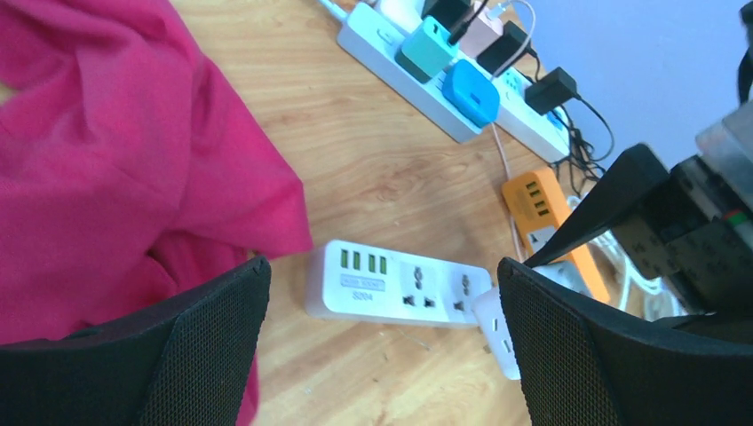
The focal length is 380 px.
**If pixel rows were numbered from the bottom of the photo upward, which of the white adapter near (372, 284) or the teal adapter near (424, 55) would sit on a lower-numbered row? Answer in JSON.**
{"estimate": "the white adapter"}

**If the items were listed from top to bottom as they appear in the image, would the teal adapter near (424, 55) come after the white adapter near (372, 284)? Answer in JSON.**
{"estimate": "no"}

